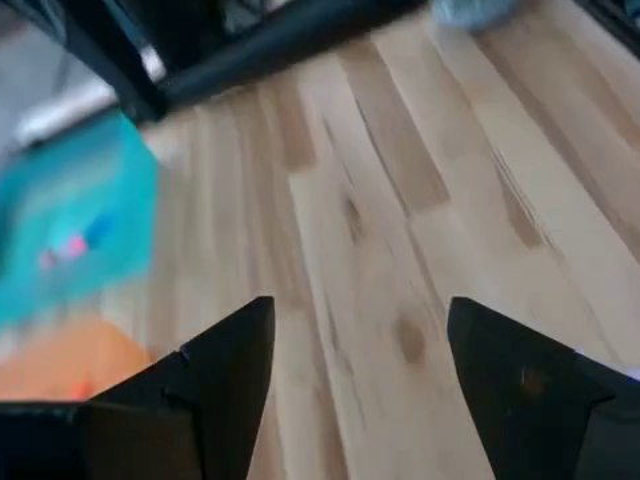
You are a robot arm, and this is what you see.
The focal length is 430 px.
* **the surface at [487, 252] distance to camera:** 12.4 inches
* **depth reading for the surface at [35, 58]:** 141.2 inches
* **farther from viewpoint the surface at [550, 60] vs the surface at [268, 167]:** The surface at [268, 167]
